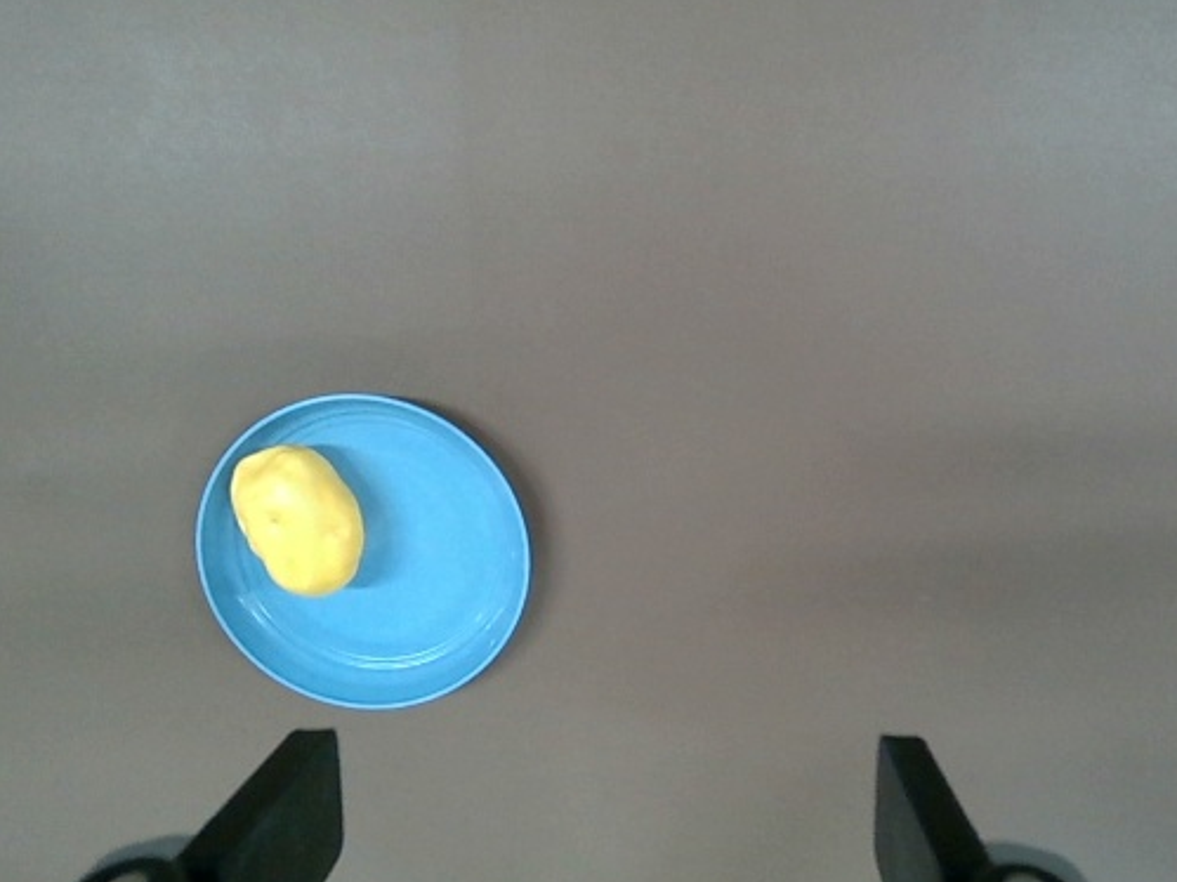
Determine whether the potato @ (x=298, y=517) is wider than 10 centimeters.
No.
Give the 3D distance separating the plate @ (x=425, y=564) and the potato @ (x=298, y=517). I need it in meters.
Roughly 0.087 meters in a straight line.
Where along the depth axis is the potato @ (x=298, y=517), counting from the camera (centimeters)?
Its depth is about 50.6 centimeters.
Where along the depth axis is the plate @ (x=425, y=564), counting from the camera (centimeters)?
Its depth is about 56.4 centimeters.
